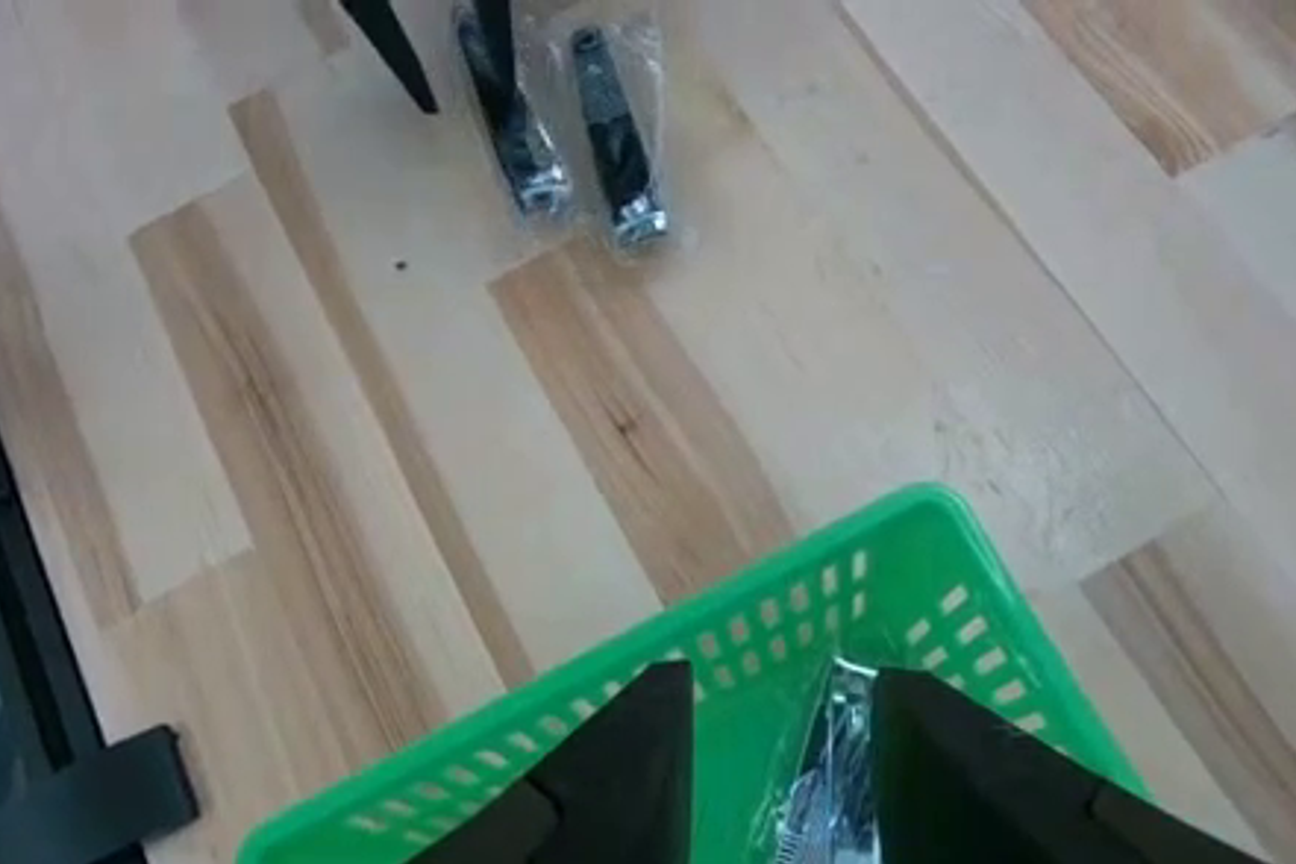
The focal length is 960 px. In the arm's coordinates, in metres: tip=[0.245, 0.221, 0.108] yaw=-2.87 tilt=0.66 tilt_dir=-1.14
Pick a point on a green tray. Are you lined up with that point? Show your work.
Green tray: at (888, 592)
Spot straight below the gripper: (798, 756)
Error right in the image ≈ 0.021 m
Error up in the image ≈ 0.034 m
Image right, in the arm's axes = (cos(yaw), sin(yaw)) = (cos(-2.87), sin(-2.87)) = (-0.963, -0.268)
Image up, in the arm's axes = (-sin(yaw), cos(yaw)) = (0.268, -0.963)
Move = error right × image right + error up × image up = 0.021 × (-0.963, -0.268) + 0.034 × (0.268, -0.963) = (-0.011, -0.038) m
Goal = tip + move = (0.245, 0.221) + (-0.011, -0.038) = (0.234, 0.183) m
Length of the move = √((-0.011)² + (-0.038)²) = 0.040 m
Lined up (within 0.02 m)? 0.040 ≥ 0.02, so no
